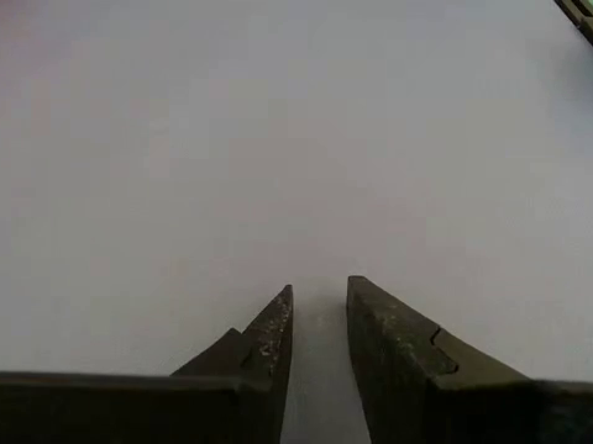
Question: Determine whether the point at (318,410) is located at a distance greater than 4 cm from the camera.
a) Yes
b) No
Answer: a) Yes

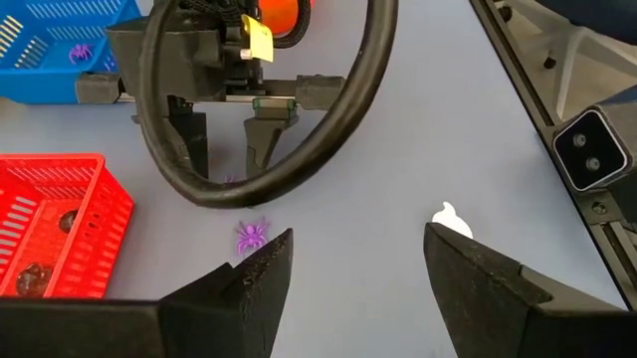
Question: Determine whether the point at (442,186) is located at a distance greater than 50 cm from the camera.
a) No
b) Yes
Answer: a) No

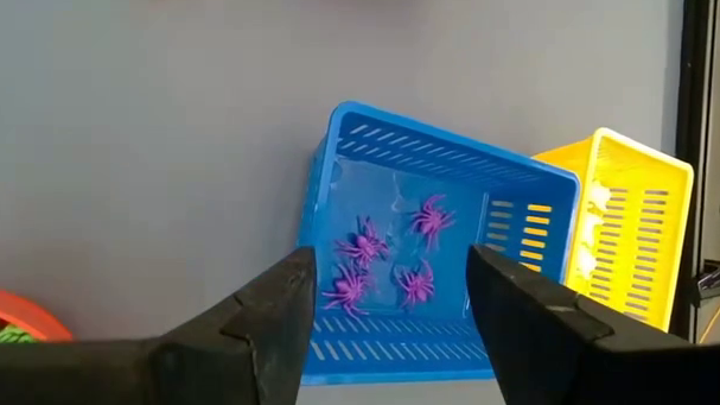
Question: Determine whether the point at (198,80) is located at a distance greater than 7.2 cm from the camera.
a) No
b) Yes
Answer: b) Yes

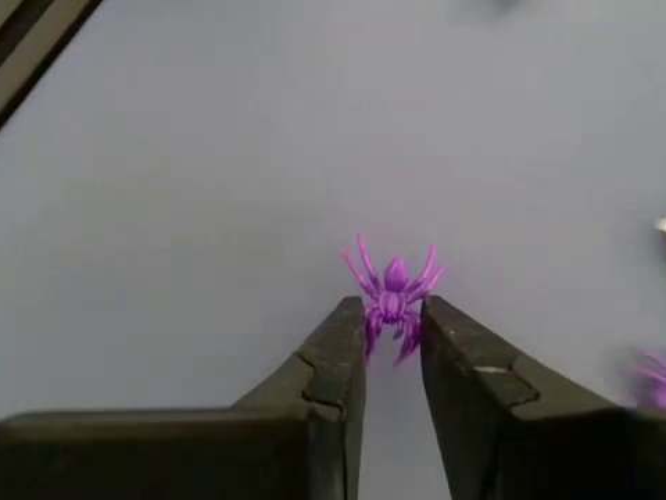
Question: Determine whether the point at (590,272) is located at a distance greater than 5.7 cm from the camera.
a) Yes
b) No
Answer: a) Yes

